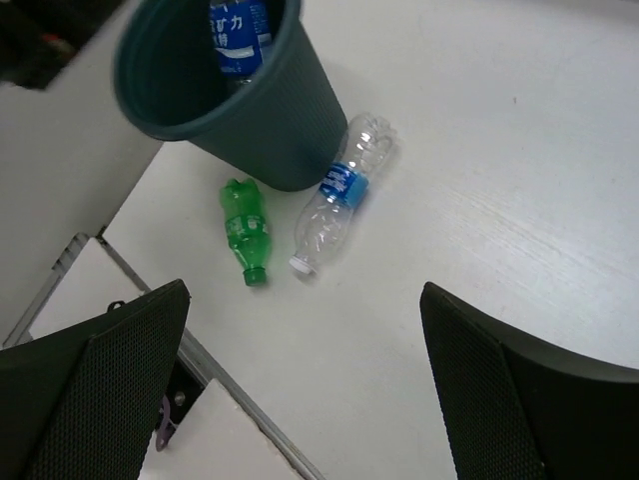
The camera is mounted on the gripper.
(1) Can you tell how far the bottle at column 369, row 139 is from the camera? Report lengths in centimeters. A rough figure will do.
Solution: The camera is separated from the bottle at column 369, row 139 by 52 cm.
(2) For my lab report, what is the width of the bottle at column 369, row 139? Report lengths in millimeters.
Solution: To grasp the bottle at column 369, row 139, the gripper must open about 55 mm.
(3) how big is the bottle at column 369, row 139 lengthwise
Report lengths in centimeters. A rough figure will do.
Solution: The longest visible dimension of the bottle at column 369, row 139 is 23 cm.
